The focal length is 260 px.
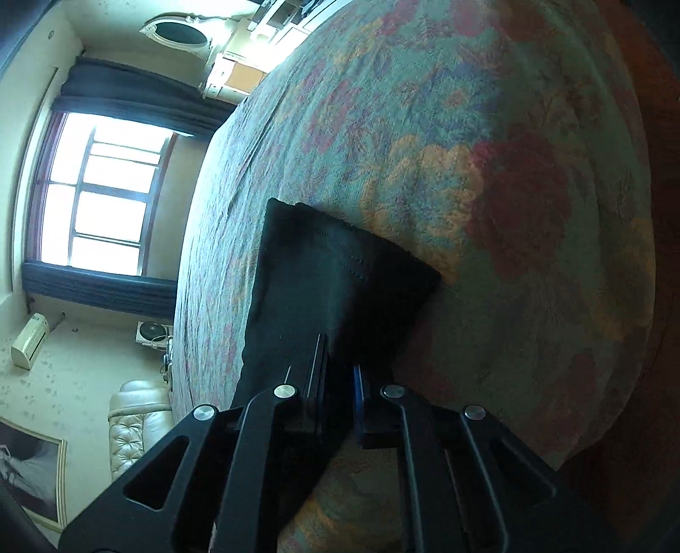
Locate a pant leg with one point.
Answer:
[323,263]

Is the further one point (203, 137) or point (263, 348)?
point (203, 137)

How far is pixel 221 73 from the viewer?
1641 millimetres

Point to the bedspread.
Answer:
(510,212)

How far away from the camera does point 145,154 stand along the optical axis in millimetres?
2322

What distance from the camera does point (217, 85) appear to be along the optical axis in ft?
6.148

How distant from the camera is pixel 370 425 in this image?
0.215 feet

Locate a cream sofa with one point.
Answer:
(136, 421)

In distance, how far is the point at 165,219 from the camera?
2676 millimetres

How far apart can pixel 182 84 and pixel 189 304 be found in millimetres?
3126

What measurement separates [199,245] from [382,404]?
63.1cm

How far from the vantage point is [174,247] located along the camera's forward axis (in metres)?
2.838

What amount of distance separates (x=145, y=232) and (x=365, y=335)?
356.8 centimetres

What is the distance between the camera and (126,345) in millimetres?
2376

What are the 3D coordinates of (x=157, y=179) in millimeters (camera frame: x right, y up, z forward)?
(-2260, 1202, 2470)

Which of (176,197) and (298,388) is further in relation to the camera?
(176,197)

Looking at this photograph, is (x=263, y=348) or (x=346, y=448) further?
(x=263, y=348)

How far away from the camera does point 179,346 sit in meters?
0.867

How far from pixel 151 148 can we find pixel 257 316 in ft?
11.650

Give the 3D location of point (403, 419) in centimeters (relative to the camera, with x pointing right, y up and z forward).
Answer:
(1.8, -4.0, 6.4)
